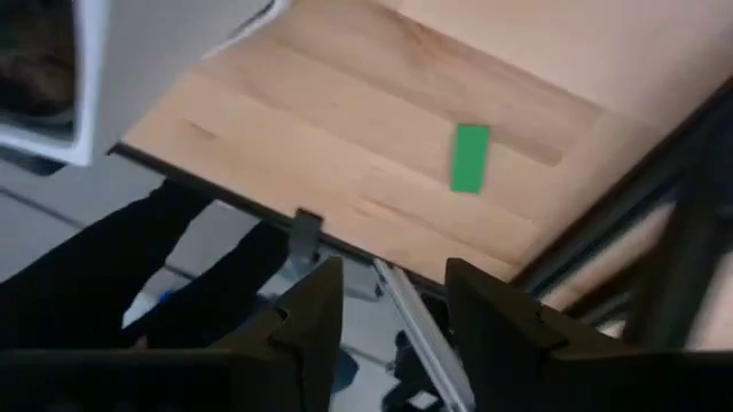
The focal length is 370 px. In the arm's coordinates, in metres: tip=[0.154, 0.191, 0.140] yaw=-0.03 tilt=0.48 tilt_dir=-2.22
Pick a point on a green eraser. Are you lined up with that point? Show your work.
Green eraser: at (472, 135)
Going straight down, the gripper lands at: (457, 74)
Gap right in the picture ≈ 0.016 m
Gap up in the picture ≈ -0.036 m
Picture right, in the arm's axes = (cos(yaw), sin(yaw)) = (cos(-0.03), sin(-0.03)) = (1.000, -0.030)
Picture up, in the arm's axes = (-sin(yaw), cos(yaw)) = (0.030, 1.000)
Move = gap right × picture right + gap up × picture up = 0.016 × (1.000, -0.030) + (-0.036) × (0.030, 1.000) = (0.015, -0.036) m
Target = tip + move = (0.154, 0.191) + (0.015, -0.036) = (0.169, 0.155) m
Distance to move = √(0.015² + (-0.036)²) = 0.039 m
Lined up (within 0.02 m)? 0.039 ≥ 0.02, so no
